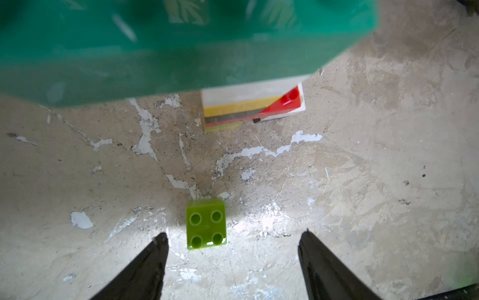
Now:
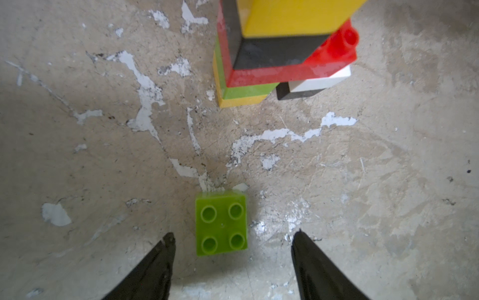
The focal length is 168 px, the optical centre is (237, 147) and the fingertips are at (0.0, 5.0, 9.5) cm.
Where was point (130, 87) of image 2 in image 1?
[133, 119]
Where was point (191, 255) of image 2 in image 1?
[184, 249]
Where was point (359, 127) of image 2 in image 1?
[325, 141]
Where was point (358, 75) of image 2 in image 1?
[324, 97]
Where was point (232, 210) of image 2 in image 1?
[214, 215]
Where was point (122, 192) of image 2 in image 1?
[130, 201]
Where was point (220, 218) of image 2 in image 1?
[205, 222]
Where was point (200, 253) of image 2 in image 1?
[189, 248]
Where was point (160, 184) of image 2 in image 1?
[159, 195]
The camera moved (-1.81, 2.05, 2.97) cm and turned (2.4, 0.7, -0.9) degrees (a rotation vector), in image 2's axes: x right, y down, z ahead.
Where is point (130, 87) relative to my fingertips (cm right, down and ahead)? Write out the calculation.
Same point in image 1: (133, 119)
Lens distortion: small
Without the rotation = (133, 119) rotated by (-2.4, -0.7, 0.9) degrees = (131, 124)
Shift in y = 124 - 87 = 37 px
Pixels from centre = 124 - 147 = -23 px
Depth = (focal length · move down - pixels from centre · move ahead) / shift = (168 · 2.05 - (-23) · 2.97) / 37 = (344.4 - (-68.31)) / 37 = 412.71 / 37 = 11.2 cm
Right of the camera ≈ -7.2 cm
Down from the camera ≈ -3.7 cm
From the fingertips = (right, down, depth) - fingertips = (-7.2, -3.7, 11.2) - (0.0, 5.0, 9.5) = (-7.2, -8.7, 1.7) cm
Between the fingers? no
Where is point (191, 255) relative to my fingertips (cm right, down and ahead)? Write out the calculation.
Same point in image 1: (184, 249)
Lens distortion: small
Without the rotation = (184, 249) rotated by (-2.4, -0.7, 0.9) degrees = (179, 258)
Shift in x = 179 - 191 = -12 px
Pixels from centre = 179 - 237 = -58 px
Depth = (focal length · move right - pixels from centre · move ahead) / shift = (168 · (-1.81) - (-58) · 2.97) / (-12) = (-304.08 - (-172.26)) / (-12) = -131.82 / (-12) = 11.0 cm
Right of the camera ≈ -3.0 cm
Down from the camera ≈ 6.7 cm
From the fingertips = (right, down, depth) - fingertips = (-3.0, 6.7, 11.0) - (0.0, 5.0, 9.5) = (-3.0, 1.7, 1.5) cm
Between the fingers? no
